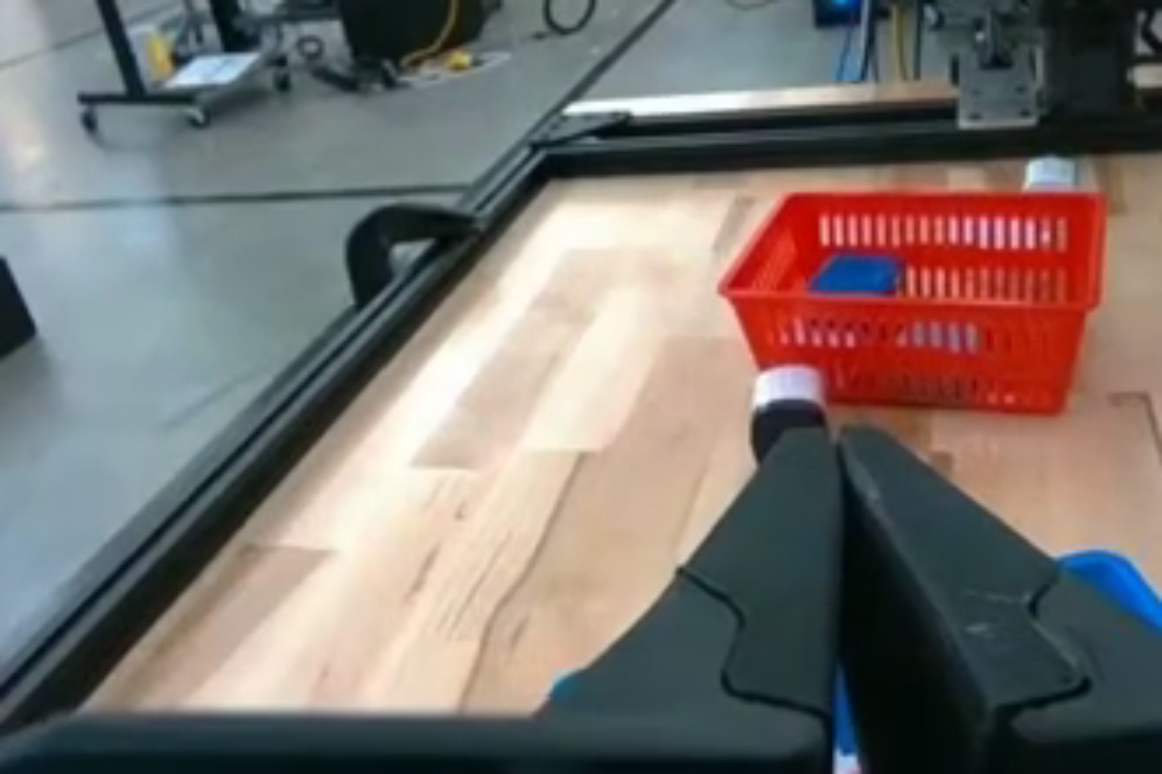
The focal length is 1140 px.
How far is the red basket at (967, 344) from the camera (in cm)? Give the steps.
Physical size ≈ 14.3 cm
Opposite edges: (733, 302), (1097, 302)
Apparent size = 1097 − 733 = 364 px
Depth = focal length × physical size / apparent size = 1140 × 14.3 / 364 = 44.8 cm
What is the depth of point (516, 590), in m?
0.40
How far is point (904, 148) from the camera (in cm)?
72.8
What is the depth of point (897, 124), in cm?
75.7
